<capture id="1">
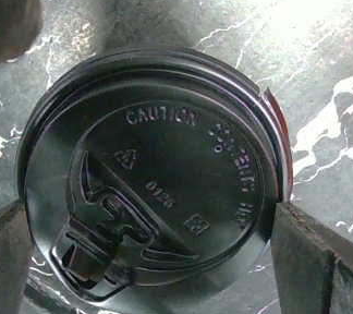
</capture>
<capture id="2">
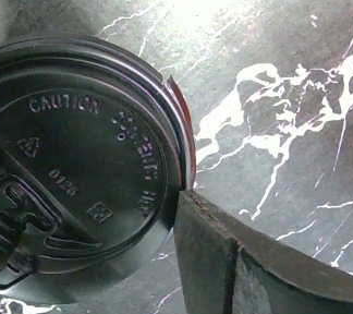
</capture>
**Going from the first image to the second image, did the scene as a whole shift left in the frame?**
Yes.

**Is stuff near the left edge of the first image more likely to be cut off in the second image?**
Yes.

